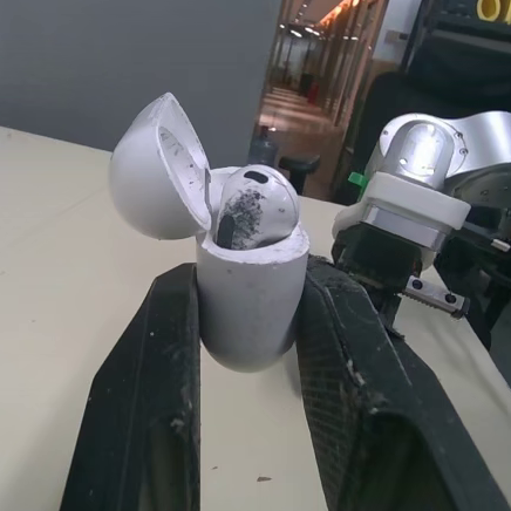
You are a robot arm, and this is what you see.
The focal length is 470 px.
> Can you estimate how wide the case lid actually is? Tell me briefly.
It's about 0.7 inches across.
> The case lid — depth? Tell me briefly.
Maybe 2.8 inches.
